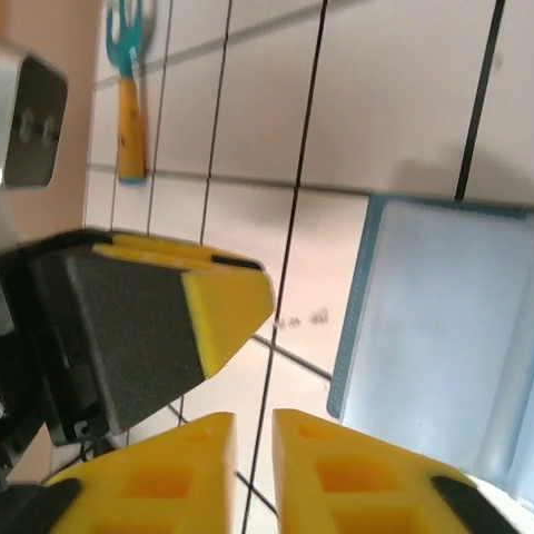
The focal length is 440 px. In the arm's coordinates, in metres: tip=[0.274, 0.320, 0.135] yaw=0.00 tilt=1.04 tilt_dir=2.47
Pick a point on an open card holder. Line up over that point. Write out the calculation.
Open card holder: at (480, 334)
Where the gripper would land: (498, 379)
Error right in the picture ≈ -0.006 m
Error up in the picture ≈ 0.016 m
Picture right, in the arm's axes = (cos(yaw), sin(yaw)) = (cos(0.00), sin(0.00)) = (1.000, 0.000)
Picture up, in the arm's axes = (-sin(yaw), cos(yaw)) = (0.000, 1.000)
Move = error right × picture right + error up × picture up = -0.006 × (1.000, 0.000) + 0.016 × (0.000, 1.000) = (-0.006, 0.016) m
New position = tip + move = (0.274, 0.320) + (-0.006, 0.016) = (0.268, 0.336) m
Length of the move = √((-0.006)² + 0.016²) = 0.017 m
Lined up already (within 0.02 m)? 0.017 < 0.02, so yes
